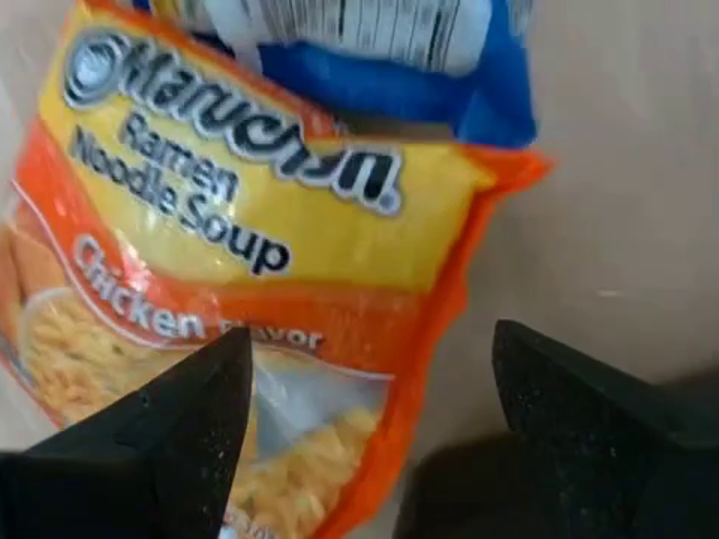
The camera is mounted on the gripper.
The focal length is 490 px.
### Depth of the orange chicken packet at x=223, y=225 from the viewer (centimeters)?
Roughly 10.4 cm.

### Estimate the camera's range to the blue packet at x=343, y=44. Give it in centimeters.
It's 10.2 cm away.

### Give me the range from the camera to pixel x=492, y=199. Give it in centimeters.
Estimated at 10.3 cm.

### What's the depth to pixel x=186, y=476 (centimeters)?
Roughly 6.7 cm.

